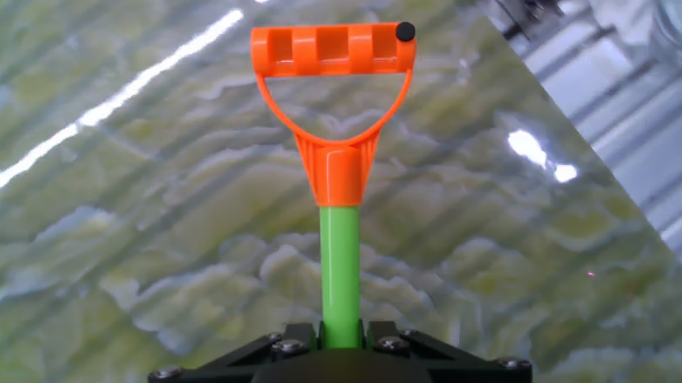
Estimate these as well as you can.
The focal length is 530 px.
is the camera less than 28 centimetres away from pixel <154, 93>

no

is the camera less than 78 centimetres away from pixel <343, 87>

yes

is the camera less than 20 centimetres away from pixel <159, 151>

no

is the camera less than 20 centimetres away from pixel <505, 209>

no

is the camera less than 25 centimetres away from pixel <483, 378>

yes

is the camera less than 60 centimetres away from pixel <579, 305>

yes

